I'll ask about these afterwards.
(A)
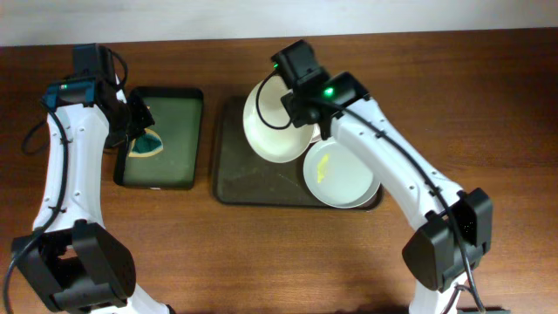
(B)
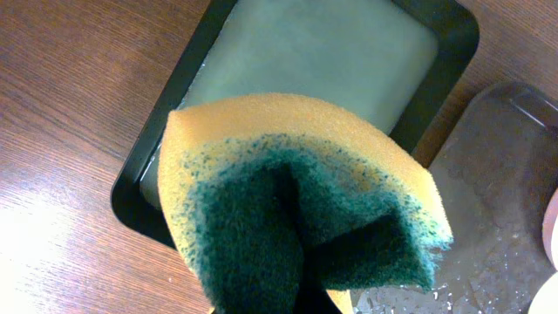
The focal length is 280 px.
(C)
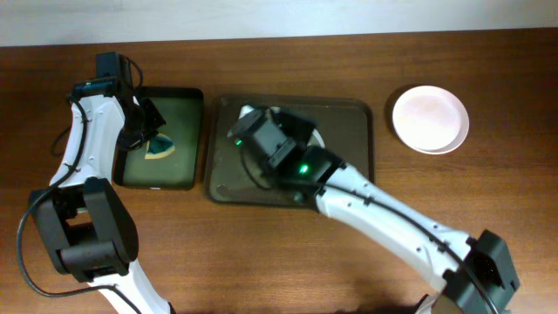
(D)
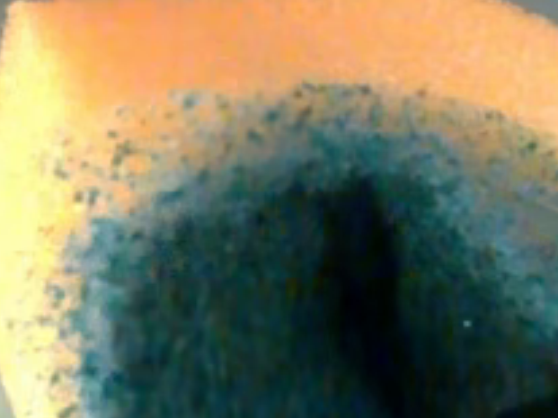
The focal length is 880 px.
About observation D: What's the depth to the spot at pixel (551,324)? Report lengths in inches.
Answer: Approximately 2.9 inches
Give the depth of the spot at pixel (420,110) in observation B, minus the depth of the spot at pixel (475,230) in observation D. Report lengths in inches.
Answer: 6.7 inches
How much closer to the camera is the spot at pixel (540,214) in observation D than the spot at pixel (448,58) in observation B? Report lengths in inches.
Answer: 6.7 inches
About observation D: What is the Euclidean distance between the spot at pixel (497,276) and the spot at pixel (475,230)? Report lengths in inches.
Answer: Approximately 0.2 inches
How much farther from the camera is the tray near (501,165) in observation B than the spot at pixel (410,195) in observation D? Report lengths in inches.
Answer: 8.3 inches
